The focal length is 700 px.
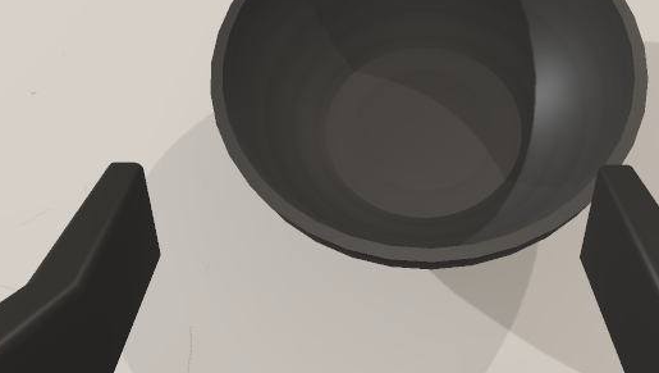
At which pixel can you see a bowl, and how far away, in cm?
(428, 82), 20.9 cm

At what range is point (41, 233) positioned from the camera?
206 mm

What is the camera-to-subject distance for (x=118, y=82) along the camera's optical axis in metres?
0.226

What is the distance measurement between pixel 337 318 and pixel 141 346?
52 millimetres

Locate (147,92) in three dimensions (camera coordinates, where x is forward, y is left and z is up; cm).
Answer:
(22.3, 5.7, 3.0)

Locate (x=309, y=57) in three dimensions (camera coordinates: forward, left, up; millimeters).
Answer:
(206, 6, 38)

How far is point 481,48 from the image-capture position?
0.684 ft

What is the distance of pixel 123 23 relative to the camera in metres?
0.236

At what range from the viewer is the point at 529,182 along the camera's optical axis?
0.186 metres

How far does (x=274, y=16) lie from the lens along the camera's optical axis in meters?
0.196

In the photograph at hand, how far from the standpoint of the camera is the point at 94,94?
0.739 feet

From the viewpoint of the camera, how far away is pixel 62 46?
9.25 inches
